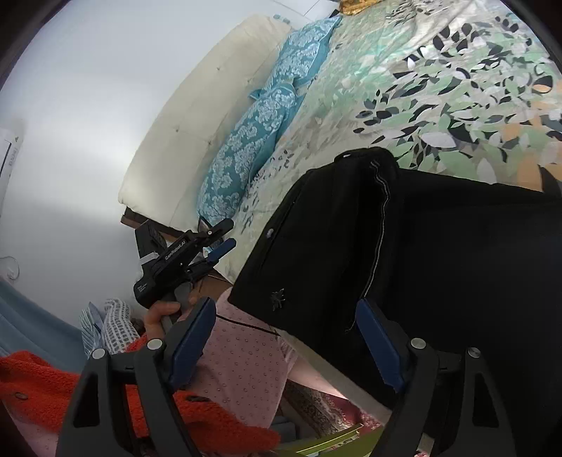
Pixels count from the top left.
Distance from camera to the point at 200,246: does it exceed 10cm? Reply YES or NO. YES.
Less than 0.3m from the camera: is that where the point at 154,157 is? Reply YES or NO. NO.
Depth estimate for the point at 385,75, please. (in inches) Roughly 11.9in.
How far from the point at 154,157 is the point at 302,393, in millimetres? Roughly 1228mm.
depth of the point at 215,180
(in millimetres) Roughly 765mm.
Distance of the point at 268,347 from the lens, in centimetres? Roughly 37.5cm.
